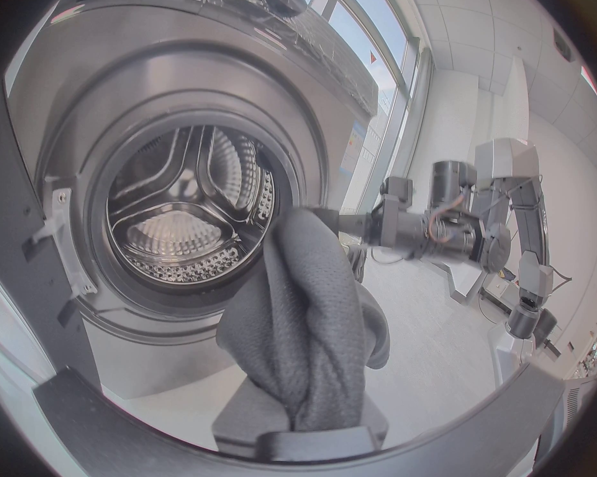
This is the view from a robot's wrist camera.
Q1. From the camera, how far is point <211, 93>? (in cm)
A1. 13 centimeters

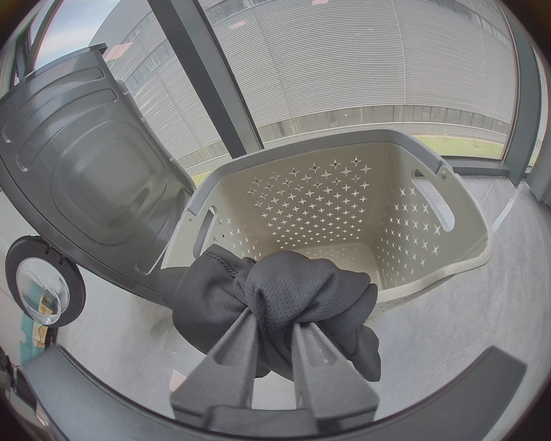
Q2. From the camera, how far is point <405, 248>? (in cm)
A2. 25 centimeters

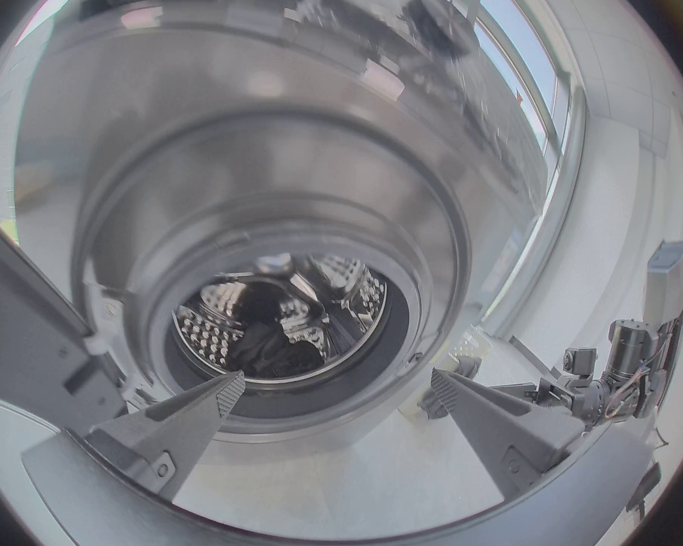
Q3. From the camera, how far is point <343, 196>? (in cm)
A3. 13 centimeters

